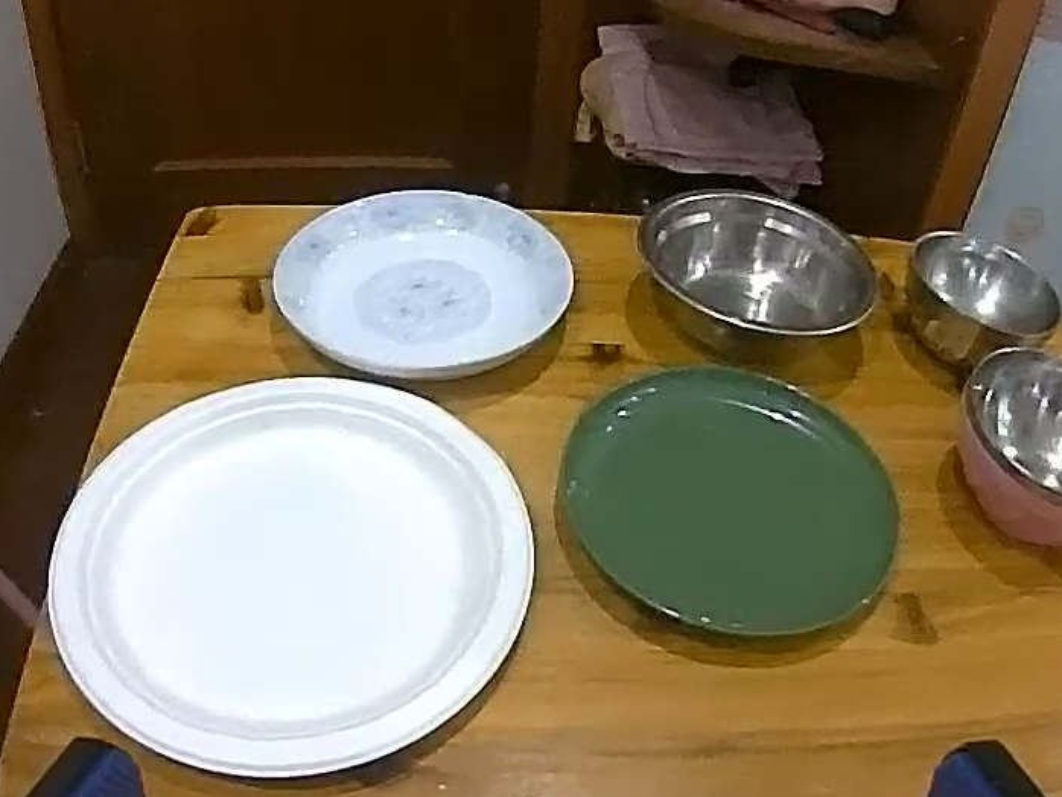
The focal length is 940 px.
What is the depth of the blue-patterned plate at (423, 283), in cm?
56.3
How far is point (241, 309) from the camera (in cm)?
56.0
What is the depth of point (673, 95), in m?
1.175
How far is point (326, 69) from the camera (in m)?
1.423
